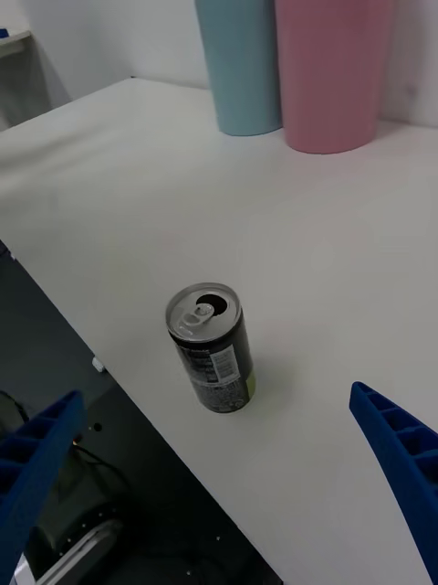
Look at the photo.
Query: width of the can @ (x=210, y=347), in centimeters? Digits only.
Result: 5.0
